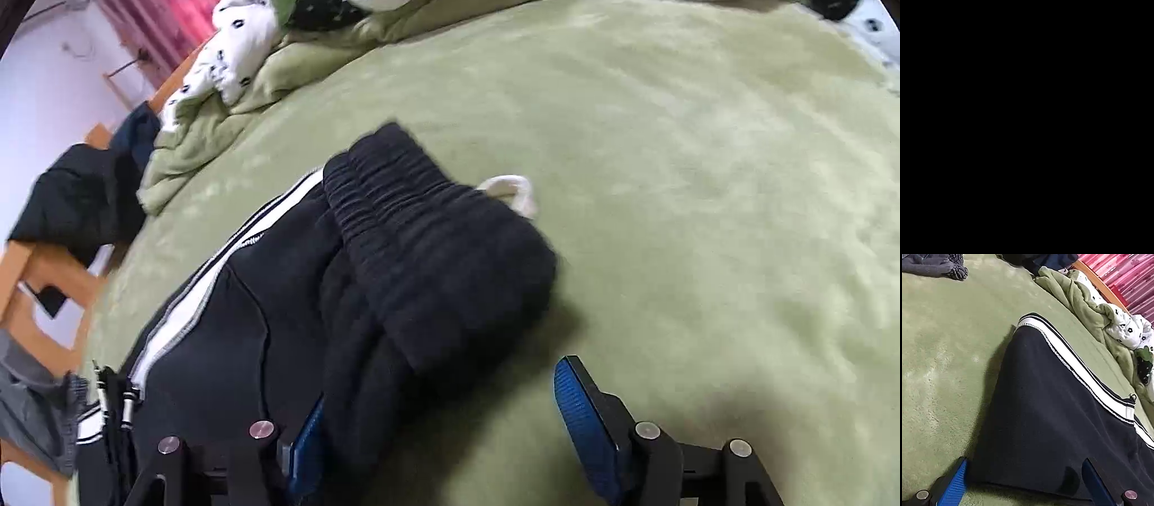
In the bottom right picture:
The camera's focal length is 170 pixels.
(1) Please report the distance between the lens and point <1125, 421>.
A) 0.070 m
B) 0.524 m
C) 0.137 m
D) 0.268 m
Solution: D
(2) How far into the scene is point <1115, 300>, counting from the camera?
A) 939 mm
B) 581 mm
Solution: A
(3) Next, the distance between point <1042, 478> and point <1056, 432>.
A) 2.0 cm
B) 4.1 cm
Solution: B
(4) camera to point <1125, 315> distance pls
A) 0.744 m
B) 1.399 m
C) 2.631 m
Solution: A
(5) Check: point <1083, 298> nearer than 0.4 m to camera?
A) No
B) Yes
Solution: A
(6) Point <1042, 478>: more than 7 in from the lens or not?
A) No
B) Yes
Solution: A
